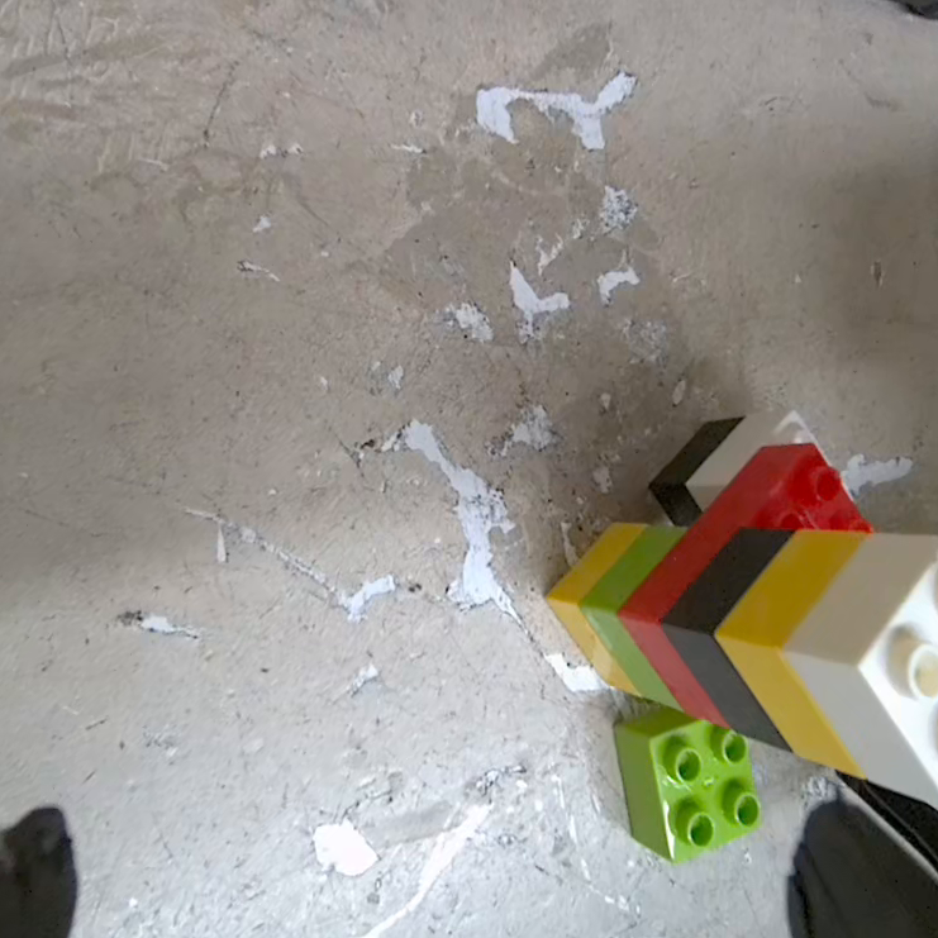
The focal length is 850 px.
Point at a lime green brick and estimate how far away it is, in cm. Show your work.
Location: (686, 761)
Edges: (626, 793), (750, 771)
Apparent span = √((750 - 626)² + (793 - 771)²) = 126 px
Real span ≈ 3.6 cm
Depth = focal length · real span / apparent span = 850 · 3.6 / 126 = 24.3 cm
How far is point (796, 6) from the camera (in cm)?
31.7
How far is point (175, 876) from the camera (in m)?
0.205
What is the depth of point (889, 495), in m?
0.302
